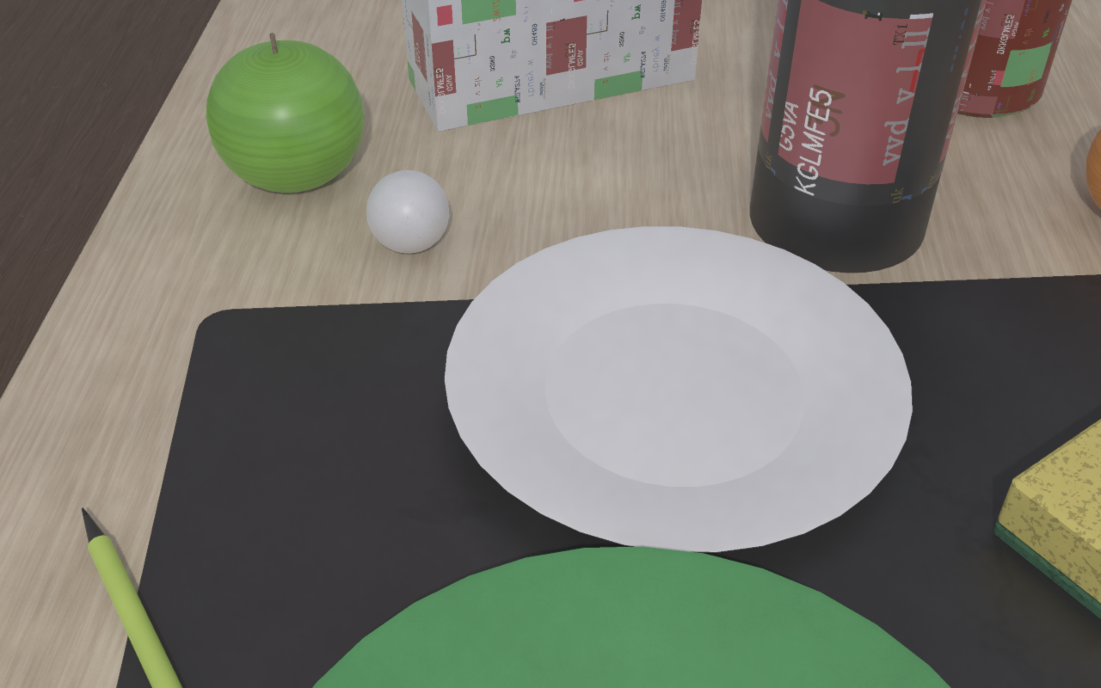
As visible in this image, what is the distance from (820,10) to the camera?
51.0cm

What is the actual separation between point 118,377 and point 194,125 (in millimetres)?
201

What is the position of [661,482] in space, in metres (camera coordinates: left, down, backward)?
(-0.044, 0.055, -0.483)

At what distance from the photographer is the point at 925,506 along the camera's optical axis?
48.0 cm

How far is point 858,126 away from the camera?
20.99 inches

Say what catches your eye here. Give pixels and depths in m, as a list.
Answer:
- ball [408, 211]: 0.570 m

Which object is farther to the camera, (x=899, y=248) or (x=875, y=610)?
(x=899, y=248)

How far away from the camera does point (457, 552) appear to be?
46.3 centimetres

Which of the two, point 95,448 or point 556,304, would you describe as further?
point 556,304

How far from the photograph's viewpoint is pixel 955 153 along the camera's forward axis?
0.66 m

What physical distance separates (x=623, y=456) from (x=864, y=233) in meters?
0.17

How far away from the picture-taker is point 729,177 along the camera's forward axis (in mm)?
646

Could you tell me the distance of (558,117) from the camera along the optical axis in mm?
689

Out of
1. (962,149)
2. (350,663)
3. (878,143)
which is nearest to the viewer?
(350,663)

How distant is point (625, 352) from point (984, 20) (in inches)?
11.16

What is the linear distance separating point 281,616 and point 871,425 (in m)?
0.24

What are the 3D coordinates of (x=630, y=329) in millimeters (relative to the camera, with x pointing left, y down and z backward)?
(-36, -6, -549)

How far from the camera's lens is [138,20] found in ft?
6.95
